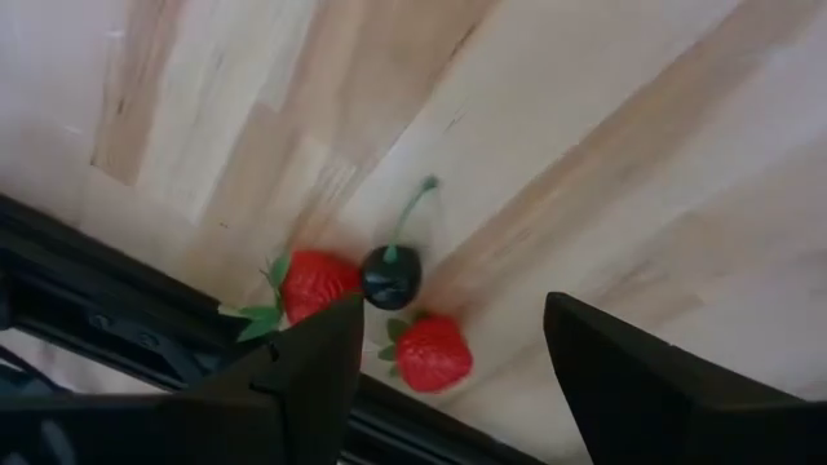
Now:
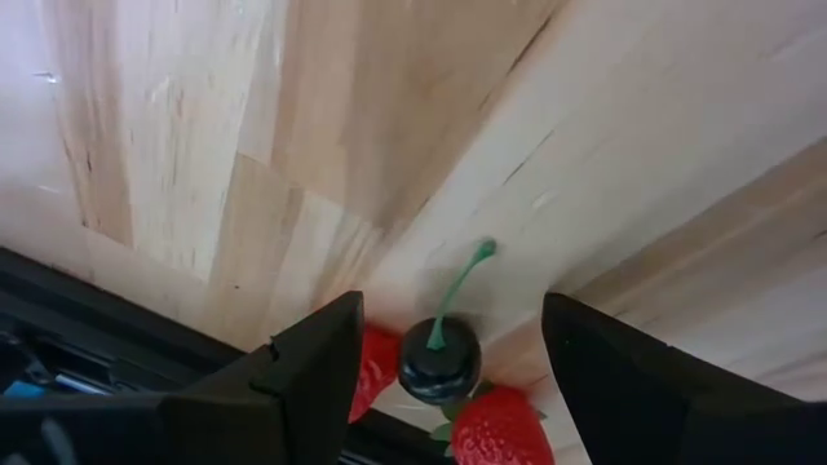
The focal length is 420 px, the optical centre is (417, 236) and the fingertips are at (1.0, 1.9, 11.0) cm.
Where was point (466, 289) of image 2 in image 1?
[413, 219]
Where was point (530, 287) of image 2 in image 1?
[459, 217]
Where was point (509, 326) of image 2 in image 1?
[443, 254]
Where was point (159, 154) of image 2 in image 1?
[190, 99]
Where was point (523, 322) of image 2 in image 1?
[452, 251]
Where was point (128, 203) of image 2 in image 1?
[145, 144]
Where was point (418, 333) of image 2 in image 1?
[375, 255]
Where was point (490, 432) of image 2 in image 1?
[427, 342]
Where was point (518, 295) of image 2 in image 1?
[451, 224]
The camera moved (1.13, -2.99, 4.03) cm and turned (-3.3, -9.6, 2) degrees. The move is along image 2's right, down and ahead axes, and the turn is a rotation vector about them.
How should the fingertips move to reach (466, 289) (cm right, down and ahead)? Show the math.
Match in image 1: (413, 219)
Lens distortion: small
Corrected for the turn = (413, 219) rotated by (3.3, 9.6, -2) degrees = (483, 193)
Parallax in y = 193 - 289 = -96 px
Pixels from centre = 193 - 236 = -43 px
Depth = (focal length * move down - pixels from centre * move ahead) / parallax = (420 * (-2.99) - (-43) * 4.03) / (-96) = (-1255.8 - (-173.29)) / (-96) = -1082.51 / (-96) = 11.3 cm
Right of the camera = (x - centre x) * depth / focal length = (466 - 417) * 11.3 / 420 = 1.3 cm
Down from the camera = (y - centre y) * depth / focal length = (289 - 236) * 11.3 / 420 = 1.4 cm
Offset = (right, down, depth) - fingertips = (1.3, 1.4, 11.3) - (1.0, 1.9, 11.0) = (0.3, -0.5, 0.3) cm
If I closed now, would that point be between the fingertips? maybe
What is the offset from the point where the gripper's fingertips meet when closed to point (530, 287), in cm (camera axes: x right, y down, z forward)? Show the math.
Match in image 1: (459, 217)
Lens distortion: small
Corrected for the turn = (459, 217) rotated by (3.3, 9.6, -2) degrees = (531, 189)
Parallax in y = 189 - 287 = -98 px
Pixels from centre = 189 - 236 = -47 px
Depth = (focal length * move down - pixels from centre * move ahead) / parallax = (420 * (-2.99) - (-47) * 4.03) / (-98) = (-1255.8 - (-189.41)) / (-98) = -1066.39 / (-98) = 10.9 cm
Right of the camera = (x - centre x) * depth / focal length = (530 - 417) * 10.9 / 420 = 2.9 cm
Down from the camera = (y - centre y) * depth / focal length = (287 - 236) * 10.9 / 420 = 1.3 cm
Offset = (right, down, depth) - fingertips = (2.9, 1.3, 10.9) - (1.0, 1.9, 11.0) = (1.9, -0.6, -0.1) cm
If I closed now, would that point be between the fingertips? yes
